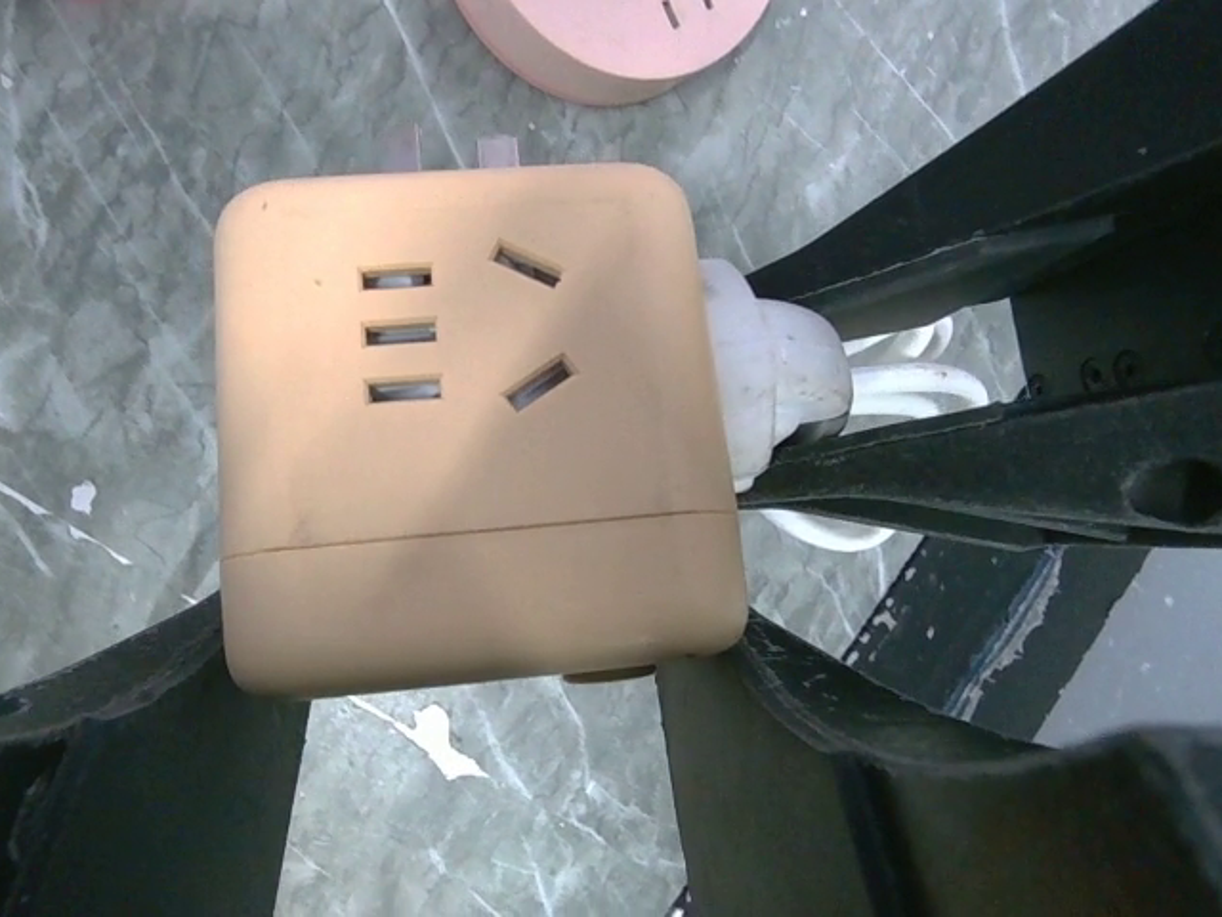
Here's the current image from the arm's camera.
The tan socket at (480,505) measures 53 mm across.
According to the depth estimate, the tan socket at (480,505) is 84 mm from the camera.
